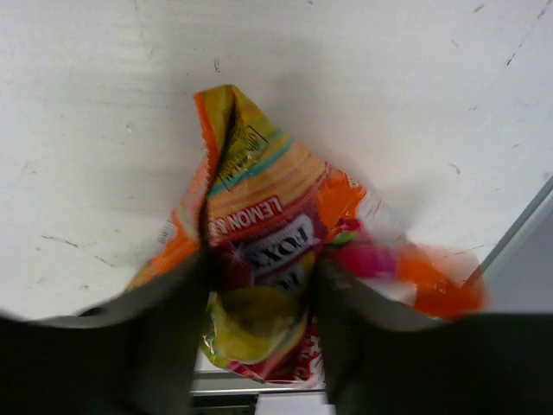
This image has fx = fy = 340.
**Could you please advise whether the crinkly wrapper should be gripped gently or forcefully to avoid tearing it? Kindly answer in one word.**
Gently

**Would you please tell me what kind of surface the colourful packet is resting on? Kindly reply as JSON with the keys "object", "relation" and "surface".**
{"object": "colourful packet", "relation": "on", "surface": "scuffed white surface"}

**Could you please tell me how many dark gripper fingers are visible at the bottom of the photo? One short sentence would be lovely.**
Two dark gripper fingers are visible.

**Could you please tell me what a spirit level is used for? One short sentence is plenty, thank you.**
A spirit level is used to check whether a surface is perfectly horizontal or vertical.

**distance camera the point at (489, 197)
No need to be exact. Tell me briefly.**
16 cm.

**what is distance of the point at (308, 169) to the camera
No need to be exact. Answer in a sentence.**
The camera is 11 cm from the point at (308, 169).

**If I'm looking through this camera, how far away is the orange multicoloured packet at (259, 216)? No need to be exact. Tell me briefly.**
Close to 11 cm.

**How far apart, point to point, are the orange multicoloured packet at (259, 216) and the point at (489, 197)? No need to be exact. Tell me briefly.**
Estimated: 12 cm.

